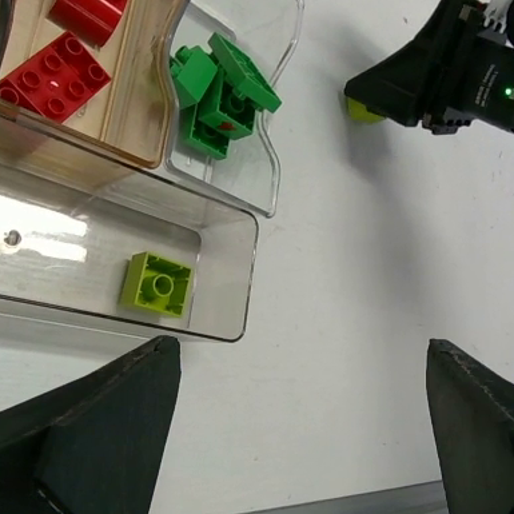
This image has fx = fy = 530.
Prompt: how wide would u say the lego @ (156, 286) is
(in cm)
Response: In reality, the lego @ (156, 286) is 3.7 centimetres wide.

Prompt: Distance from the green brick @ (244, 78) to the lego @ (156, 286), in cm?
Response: The lego @ (156, 286) and the green brick @ (244, 78) sit about 13.5 centimetres from each other.

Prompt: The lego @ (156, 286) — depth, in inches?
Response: The lego @ (156, 286) lies at roughly 12.5 inches from the camera.

